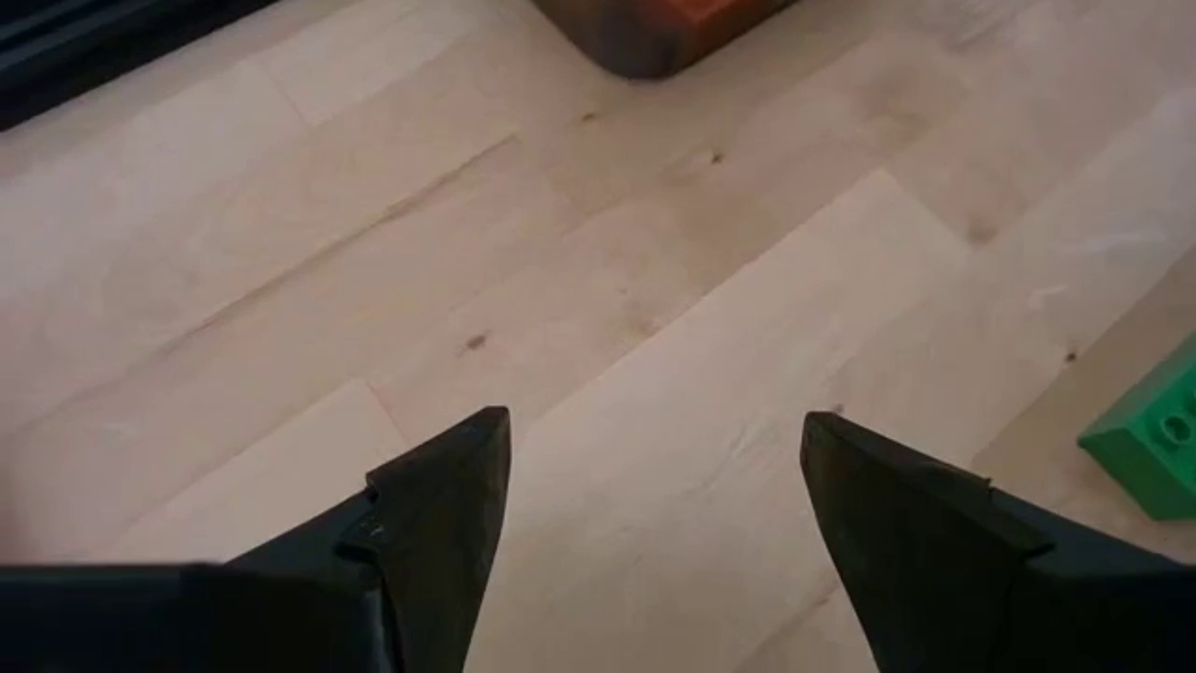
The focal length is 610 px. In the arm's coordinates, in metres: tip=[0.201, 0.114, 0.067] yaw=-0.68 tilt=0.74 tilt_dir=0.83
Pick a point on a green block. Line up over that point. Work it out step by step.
Green block: at (1140, 440)
Where the gripper would land: (622, 508)
Gap right in the picture ≈ 0.152 m
Gap up in the picture ≈ 0.017 m
Picture right, in the arm's axes = (cos(yaw), sin(yaw)) = (cos(-0.68), sin(-0.68)) = (0.778, -0.629)
Picture up, in the arm's axes = (-sin(yaw), cos(yaw)) = (0.629, 0.778)
Move = gap right * picture right + gap up * picture up = 0.152 * (0.778, -0.629) + 0.017 * (0.629, 0.778) = (0.129, -0.082) m
New position = tip + move = (0.201, 0.114) + (0.129, -0.082) = (0.330, 0.032) m
Length of the move = sqrt(0.129^2 + (-0.082)^2) = 0.153 m
Lined up before moving (within 0.02 m)? 0.153 >= 0.02, so no
